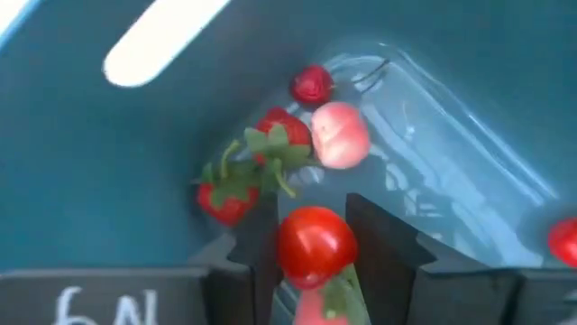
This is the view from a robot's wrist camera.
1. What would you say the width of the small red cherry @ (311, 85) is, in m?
~0.023 metres
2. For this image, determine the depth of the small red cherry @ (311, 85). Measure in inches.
~6.0 inches
